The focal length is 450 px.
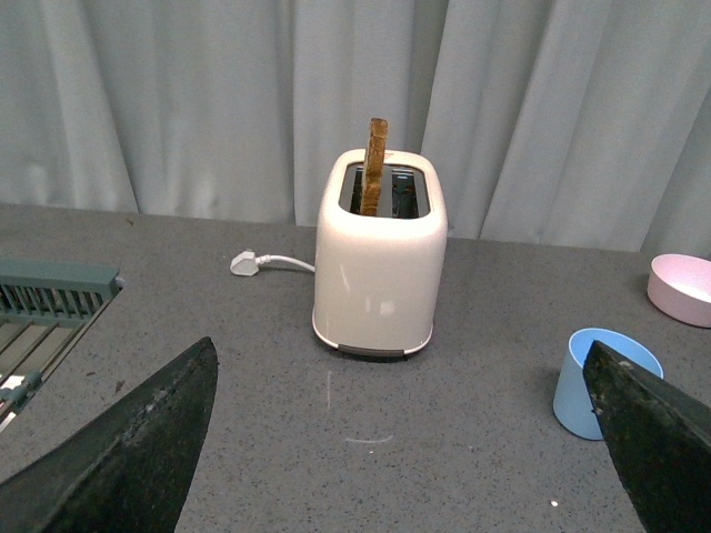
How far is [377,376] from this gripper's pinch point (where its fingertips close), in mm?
378

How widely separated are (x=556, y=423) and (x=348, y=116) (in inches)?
18.66

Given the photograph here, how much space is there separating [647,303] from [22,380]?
2.512 feet

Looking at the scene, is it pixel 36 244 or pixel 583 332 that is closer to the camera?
pixel 583 332

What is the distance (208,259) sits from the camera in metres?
0.64

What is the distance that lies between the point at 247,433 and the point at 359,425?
0.10 metres

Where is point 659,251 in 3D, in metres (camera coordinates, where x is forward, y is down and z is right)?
(0.727, -0.036, 0.503)

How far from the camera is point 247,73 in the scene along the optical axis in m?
0.61

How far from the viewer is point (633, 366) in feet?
0.29

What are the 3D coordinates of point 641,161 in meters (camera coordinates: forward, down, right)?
(0.629, -0.160, 0.410)

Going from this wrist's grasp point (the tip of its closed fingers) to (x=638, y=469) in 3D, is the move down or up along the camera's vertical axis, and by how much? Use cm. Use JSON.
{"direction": "down", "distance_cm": 1.8}

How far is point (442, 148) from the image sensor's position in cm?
64.1

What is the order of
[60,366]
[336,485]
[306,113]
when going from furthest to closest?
[306,113] > [60,366] > [336,485]

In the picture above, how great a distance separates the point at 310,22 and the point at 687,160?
22.72 inches

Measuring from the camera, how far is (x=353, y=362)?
48.4 centimetres

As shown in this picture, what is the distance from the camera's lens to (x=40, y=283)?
58.3 centimetres

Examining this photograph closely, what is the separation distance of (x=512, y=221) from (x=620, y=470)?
0.65 metres

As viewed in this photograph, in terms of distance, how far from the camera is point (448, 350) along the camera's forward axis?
1.662 feet

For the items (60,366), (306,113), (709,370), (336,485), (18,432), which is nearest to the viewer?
(336,485)

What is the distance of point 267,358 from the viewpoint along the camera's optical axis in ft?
1.58

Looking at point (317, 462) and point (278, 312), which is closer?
point (317, 462)

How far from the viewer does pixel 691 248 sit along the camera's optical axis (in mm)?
707

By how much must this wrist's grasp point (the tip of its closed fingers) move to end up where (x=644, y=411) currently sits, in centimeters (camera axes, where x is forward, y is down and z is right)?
(-2.2, 0.7, 4.3)

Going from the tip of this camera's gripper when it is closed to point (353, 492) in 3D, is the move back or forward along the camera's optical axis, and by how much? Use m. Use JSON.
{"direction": "forward", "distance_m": 0.258}

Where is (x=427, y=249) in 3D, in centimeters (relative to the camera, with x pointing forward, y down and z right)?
(41.2, -2.2, 6.7)

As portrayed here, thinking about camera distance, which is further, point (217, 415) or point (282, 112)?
point (282, 112)

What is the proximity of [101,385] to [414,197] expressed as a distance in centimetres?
37.6
